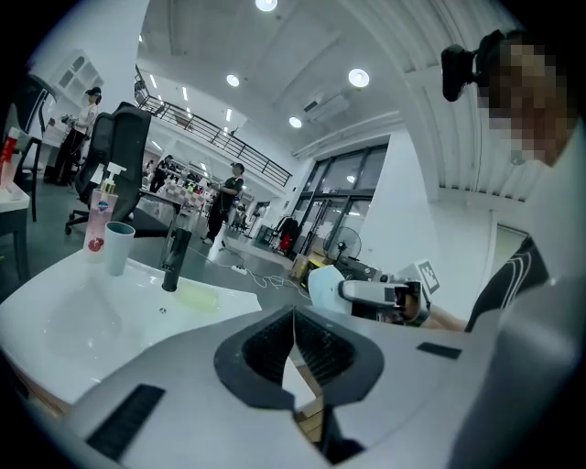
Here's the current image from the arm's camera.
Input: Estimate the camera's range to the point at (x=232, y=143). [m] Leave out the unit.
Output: 5.0
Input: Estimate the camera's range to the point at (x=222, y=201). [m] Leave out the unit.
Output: 2.4
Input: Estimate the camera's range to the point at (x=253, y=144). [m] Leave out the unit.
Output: 5.3
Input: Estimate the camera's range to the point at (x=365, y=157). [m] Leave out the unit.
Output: 3.7
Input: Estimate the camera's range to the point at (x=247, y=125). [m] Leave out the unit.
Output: 5.0
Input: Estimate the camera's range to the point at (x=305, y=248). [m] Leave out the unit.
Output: 4.3
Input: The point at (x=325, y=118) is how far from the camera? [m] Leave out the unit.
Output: 3.9
